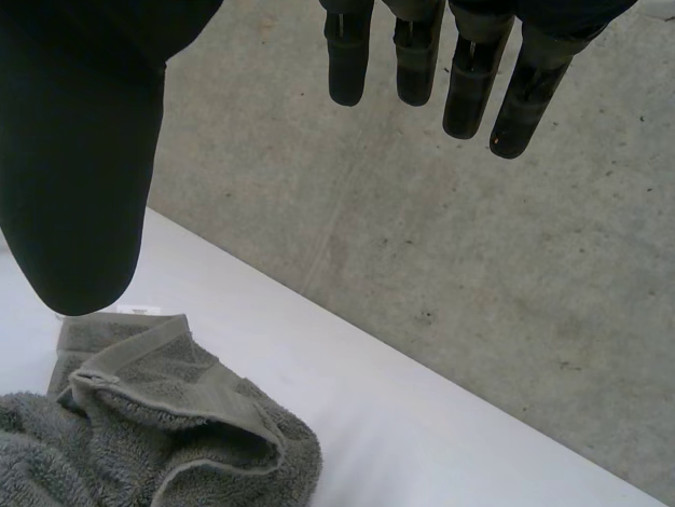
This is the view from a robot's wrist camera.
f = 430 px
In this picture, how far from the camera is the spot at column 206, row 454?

22.4cm

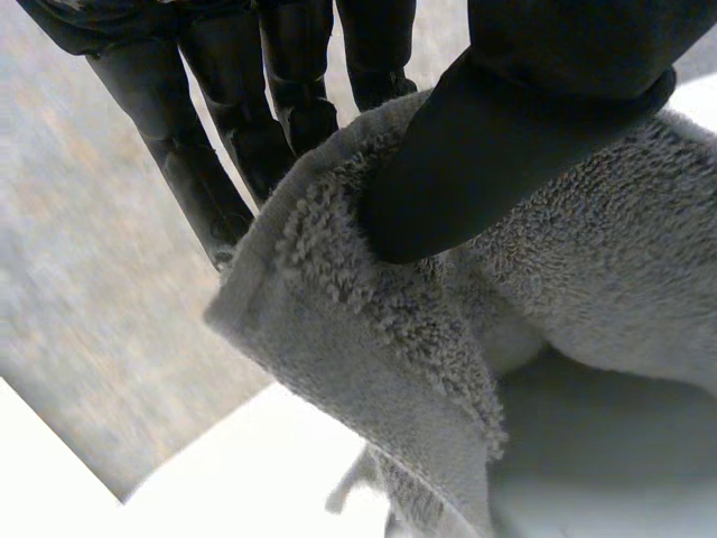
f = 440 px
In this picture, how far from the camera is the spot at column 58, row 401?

62.7cm

